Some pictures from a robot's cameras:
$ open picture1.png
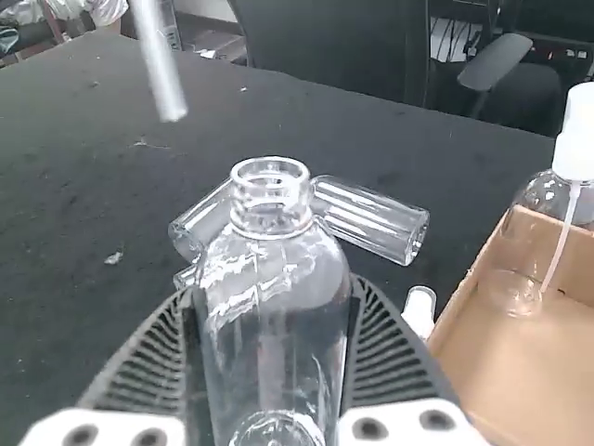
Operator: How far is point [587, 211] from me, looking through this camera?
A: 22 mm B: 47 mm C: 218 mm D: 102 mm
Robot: C
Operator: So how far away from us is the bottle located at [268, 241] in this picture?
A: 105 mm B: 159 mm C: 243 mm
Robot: A
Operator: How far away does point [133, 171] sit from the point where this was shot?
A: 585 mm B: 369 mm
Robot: B
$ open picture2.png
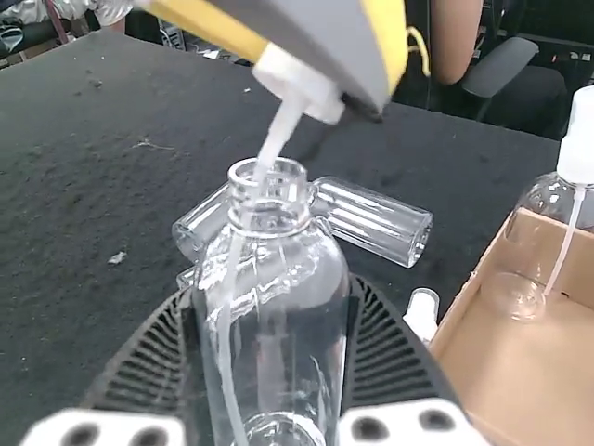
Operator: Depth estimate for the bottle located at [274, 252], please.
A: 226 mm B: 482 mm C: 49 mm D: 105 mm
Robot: D
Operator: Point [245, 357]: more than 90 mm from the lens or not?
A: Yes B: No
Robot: A
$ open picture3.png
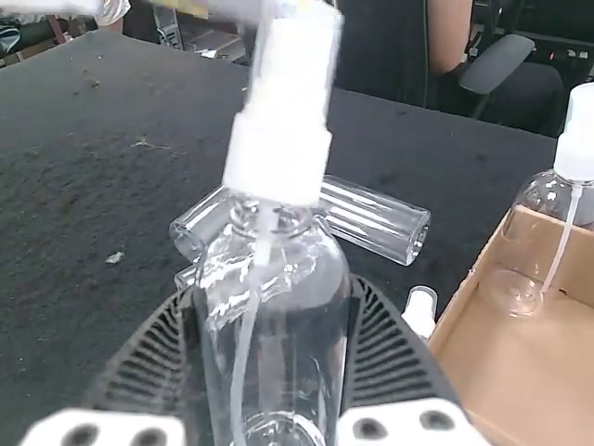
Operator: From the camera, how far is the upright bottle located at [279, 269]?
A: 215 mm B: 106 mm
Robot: B
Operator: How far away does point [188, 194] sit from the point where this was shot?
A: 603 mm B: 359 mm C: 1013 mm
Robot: B
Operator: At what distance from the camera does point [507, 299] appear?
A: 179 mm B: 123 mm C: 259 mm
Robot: C
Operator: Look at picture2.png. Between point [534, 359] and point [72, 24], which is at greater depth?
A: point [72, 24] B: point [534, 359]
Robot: A
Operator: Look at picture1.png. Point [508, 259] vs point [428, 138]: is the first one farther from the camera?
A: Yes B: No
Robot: B
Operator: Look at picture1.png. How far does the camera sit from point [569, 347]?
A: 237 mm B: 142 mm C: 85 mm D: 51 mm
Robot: A
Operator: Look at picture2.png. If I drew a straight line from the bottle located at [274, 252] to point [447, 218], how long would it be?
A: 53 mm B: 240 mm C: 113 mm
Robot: B
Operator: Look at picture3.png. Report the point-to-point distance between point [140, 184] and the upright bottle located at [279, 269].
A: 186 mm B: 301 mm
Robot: B
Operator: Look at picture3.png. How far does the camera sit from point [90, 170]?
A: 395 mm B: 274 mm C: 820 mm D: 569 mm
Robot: A
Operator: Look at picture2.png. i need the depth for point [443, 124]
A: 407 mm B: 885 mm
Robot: A
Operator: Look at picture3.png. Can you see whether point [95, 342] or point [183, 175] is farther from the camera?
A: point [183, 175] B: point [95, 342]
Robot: A
